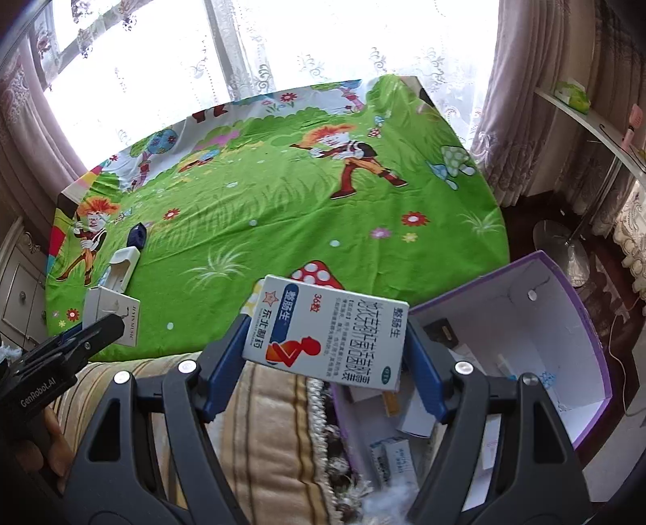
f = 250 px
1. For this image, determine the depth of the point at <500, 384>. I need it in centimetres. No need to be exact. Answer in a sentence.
The distance between the lens and the point at <500, 384> is 6 centimetres.
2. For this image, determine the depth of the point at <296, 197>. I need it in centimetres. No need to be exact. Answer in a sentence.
The distance between the lens and the point at <296, 197> is 36 centimetres.
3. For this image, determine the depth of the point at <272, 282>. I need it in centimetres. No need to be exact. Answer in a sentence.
The distance between the lens and the point at <272, 282> is 11 centimetres.
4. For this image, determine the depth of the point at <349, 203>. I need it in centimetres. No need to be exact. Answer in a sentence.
The distance between the lens and the point at <349, 203> is 34 centimetres.
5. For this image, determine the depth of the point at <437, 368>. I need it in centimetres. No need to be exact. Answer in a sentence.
The distance between the lens and the point at <437, 368> is 7 centimetres.
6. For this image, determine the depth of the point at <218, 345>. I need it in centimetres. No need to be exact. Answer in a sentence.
The distance between the lens and the point at <218, 345> is 9 centimetres.
